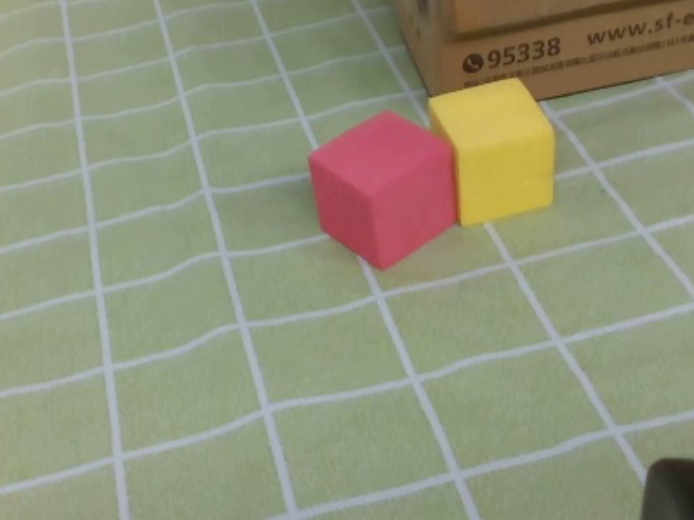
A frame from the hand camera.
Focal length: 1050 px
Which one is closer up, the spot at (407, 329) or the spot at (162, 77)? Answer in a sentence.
The spot at (407, 329) is the nearer one.
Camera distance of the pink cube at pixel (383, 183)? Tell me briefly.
Roughly 375 millimeters from the viewpoint.
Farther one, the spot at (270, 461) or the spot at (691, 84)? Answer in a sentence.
The farther one is the spot at (691, 84).
